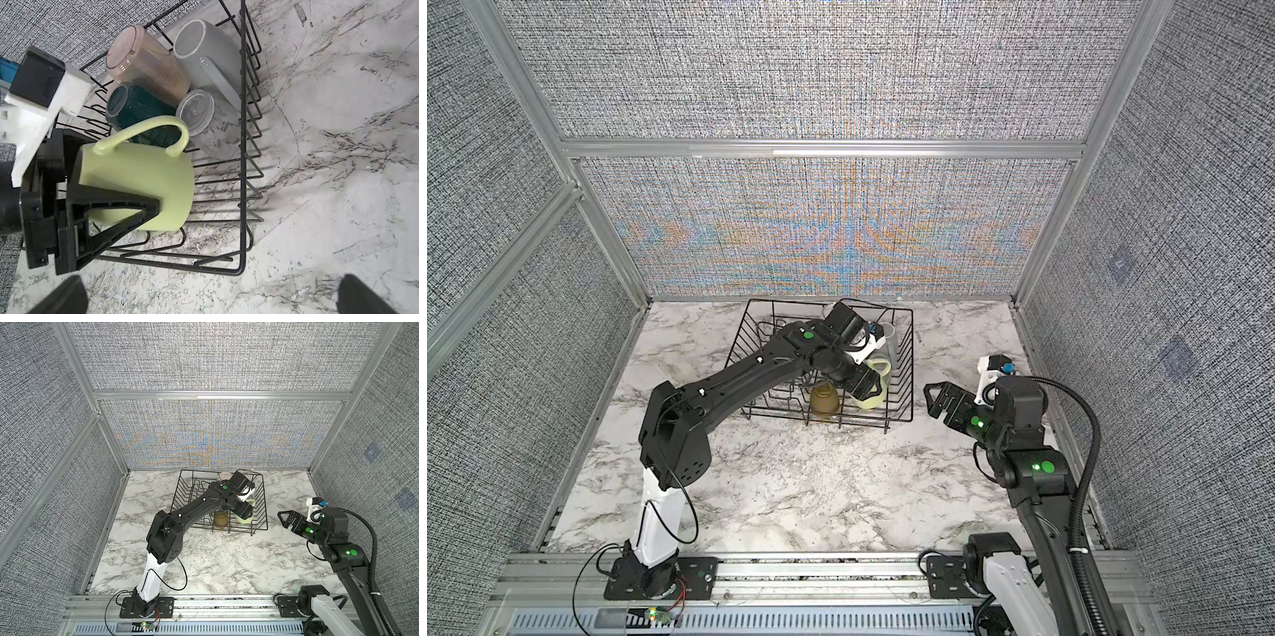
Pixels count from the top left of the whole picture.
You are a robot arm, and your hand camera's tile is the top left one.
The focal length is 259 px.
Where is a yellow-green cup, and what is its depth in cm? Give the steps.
Pixel: (170, 177)
Edges: (80, 173), (193, 173)
Size in pixels = 193 - 80 = 113 px
Real size ~ 10.2 cm
Depth = focal length * real size / size in pixels = 259 * 10.2 / 113 = 23.4 cm
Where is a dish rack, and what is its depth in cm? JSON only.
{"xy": [243, 202], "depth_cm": 21.8}
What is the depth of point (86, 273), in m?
0.50
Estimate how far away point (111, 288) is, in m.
0.45
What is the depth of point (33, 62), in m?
0.17
